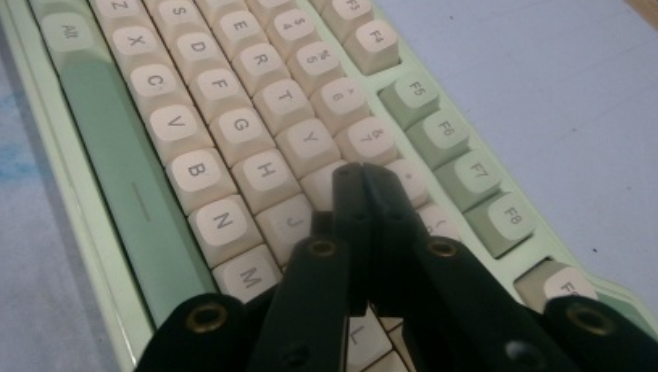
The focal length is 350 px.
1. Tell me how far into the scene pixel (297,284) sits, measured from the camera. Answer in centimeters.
I'd estimate 6.3 centimeters.
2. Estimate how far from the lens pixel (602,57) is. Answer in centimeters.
Depth: 23.6 centimeters.
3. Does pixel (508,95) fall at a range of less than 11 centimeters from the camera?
nope
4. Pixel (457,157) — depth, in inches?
4.9 inches.
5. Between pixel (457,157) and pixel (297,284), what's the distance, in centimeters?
Roughly 8.5 centimeters.
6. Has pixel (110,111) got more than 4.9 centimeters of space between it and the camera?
yep
